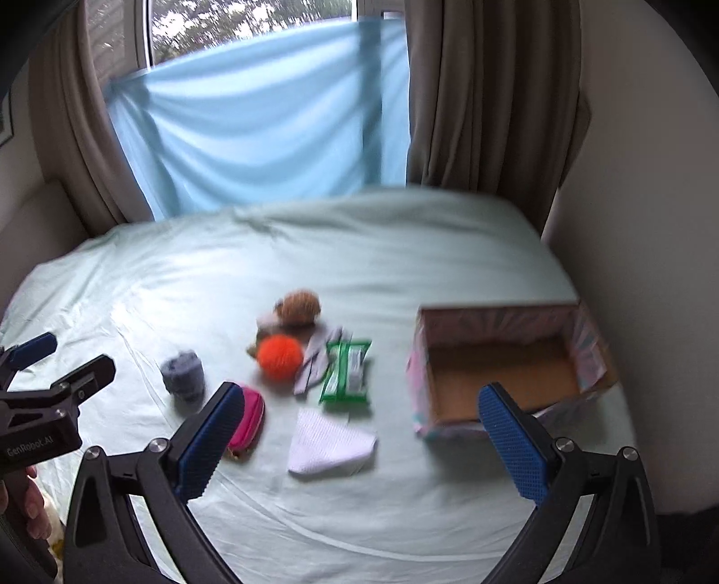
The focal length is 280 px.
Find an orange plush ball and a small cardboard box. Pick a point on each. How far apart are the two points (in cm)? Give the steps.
Orange plush ball: pixel (281, 356), depth ≈ 40.9 cm
Small cardboard box: pixel (548, 356), depth ≈ 41.0 cm
Gap across the image ≈ 46.6 cm
Depth gap = 41.0 - 40.9 = 0.1 cm
Total distance = sqrt(gap across the image^2 + depth gap^2) = sqrt(46.6^2 + 0.1^2) = 46.6 cm
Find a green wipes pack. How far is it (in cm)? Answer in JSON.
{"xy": [343, 380], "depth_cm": 39.4}
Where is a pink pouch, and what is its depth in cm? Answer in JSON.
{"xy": [246, 432], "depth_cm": 34.5}
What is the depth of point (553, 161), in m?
0.643
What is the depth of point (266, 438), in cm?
36.4
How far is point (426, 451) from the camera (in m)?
0.345
